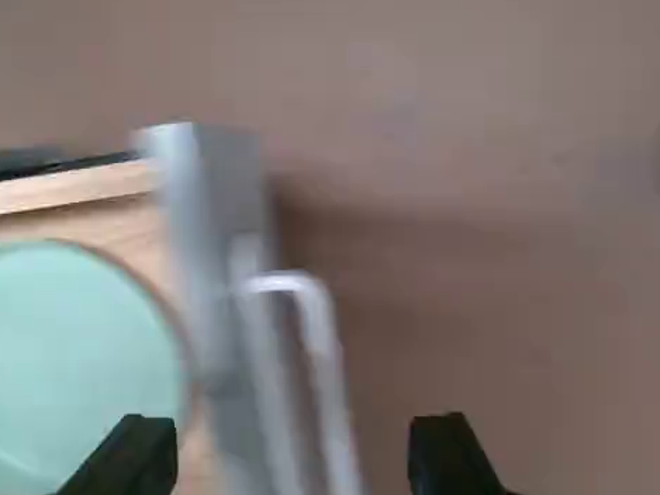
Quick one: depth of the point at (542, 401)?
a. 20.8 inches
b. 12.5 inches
a
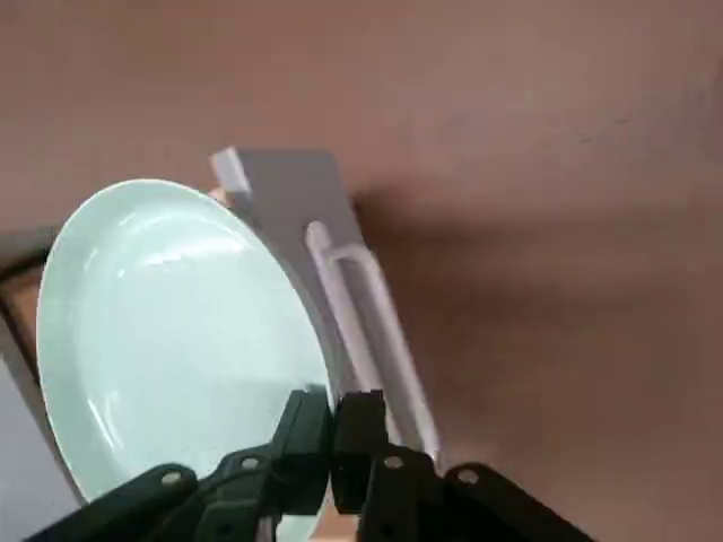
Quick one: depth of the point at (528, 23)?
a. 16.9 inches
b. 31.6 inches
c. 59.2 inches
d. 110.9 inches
a
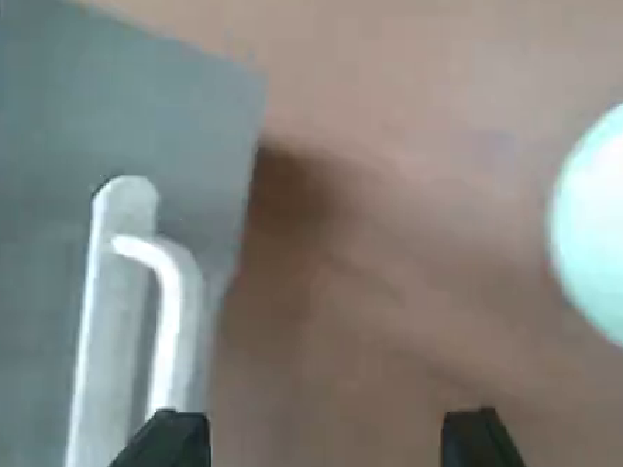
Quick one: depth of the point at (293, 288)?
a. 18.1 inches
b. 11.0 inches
a
